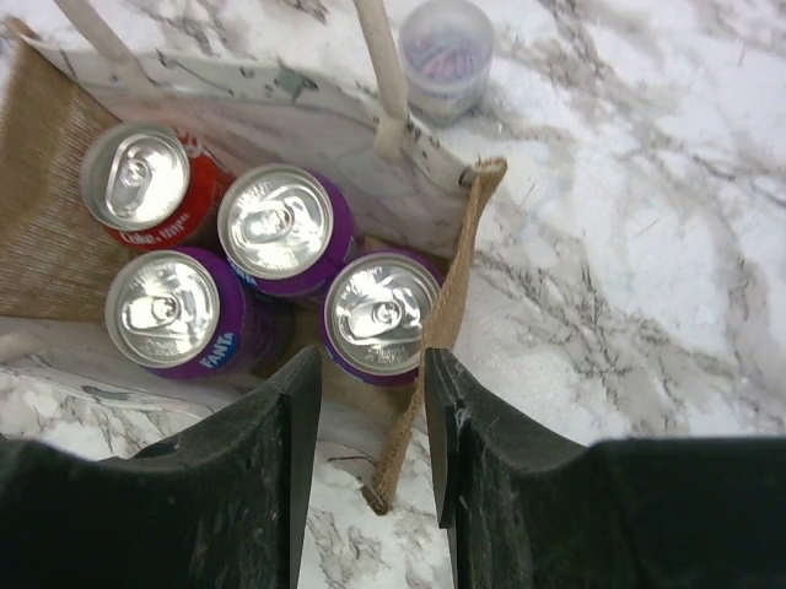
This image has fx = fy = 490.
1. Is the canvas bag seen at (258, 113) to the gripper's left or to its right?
Left.
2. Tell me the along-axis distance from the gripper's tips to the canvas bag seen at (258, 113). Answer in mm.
About 131 millimetres.
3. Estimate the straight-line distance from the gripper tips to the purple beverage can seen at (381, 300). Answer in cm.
About 6.8 centimetres.
